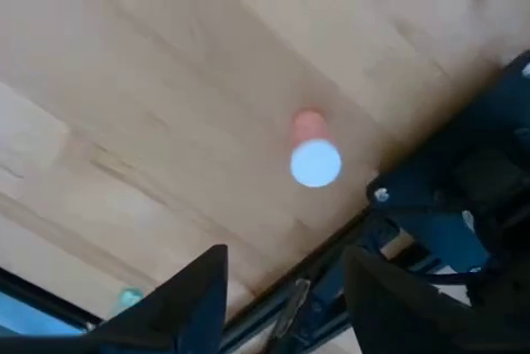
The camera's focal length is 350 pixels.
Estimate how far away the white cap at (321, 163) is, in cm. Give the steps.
Actual size: about 2.6 cm
Opposite edges: (291, 163), (341, 163)
Size in the image = 341 - 291 = 50 px
Depth = focal length * actual size / size in the image = 350 * 2.6 / 50 = 18.2 cm
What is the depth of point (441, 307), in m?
0.065
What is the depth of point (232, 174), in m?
0.266
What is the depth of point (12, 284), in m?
0.354
